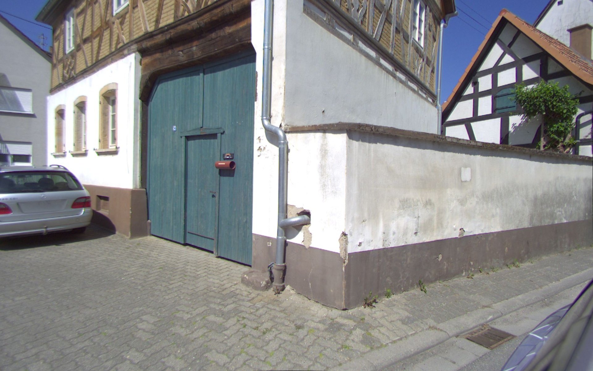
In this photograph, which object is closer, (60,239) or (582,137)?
(60,239)

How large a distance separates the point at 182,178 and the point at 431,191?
4398 mm

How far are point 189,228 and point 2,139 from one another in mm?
16683

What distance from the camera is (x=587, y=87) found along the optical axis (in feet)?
24.9

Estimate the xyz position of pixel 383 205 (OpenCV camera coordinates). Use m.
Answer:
(1.06, 0.26, 3.58)

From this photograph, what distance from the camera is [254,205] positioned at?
4.24m

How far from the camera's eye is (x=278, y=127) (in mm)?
3774

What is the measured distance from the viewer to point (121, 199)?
266 inches

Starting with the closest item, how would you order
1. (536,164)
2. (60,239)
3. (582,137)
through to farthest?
(536,164) < (60,239) < (582,137)

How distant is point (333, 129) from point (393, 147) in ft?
2.71

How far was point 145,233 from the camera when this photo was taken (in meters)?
6.61

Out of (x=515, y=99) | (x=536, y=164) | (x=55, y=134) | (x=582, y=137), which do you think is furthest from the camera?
(x=55, y=134)

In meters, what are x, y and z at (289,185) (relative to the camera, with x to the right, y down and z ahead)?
(-0.04, 0.05, 3.82)

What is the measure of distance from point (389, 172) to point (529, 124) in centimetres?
761

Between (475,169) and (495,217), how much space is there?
35.0 inches

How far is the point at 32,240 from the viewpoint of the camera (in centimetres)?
602

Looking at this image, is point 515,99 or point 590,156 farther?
point 515,99

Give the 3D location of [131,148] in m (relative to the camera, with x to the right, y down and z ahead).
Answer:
(-3.48, -0.70, 6.62)

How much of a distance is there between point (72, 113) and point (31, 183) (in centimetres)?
441

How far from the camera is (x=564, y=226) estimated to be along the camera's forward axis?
6129 millimetres

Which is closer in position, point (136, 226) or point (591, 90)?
point (136, 226)

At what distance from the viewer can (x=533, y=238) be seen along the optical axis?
5.47 metres

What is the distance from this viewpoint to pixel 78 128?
9.12 m
